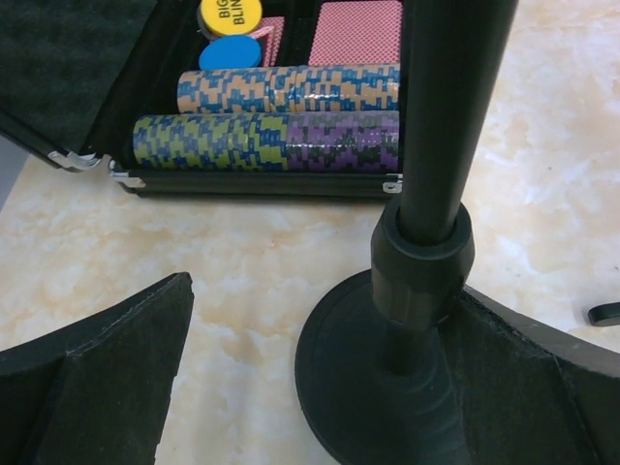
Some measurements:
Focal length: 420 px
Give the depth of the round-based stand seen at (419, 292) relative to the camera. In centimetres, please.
9.5 centimetres
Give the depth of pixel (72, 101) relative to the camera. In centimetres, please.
28.0 centimetres
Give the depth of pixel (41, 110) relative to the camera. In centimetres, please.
26.1 centimetres
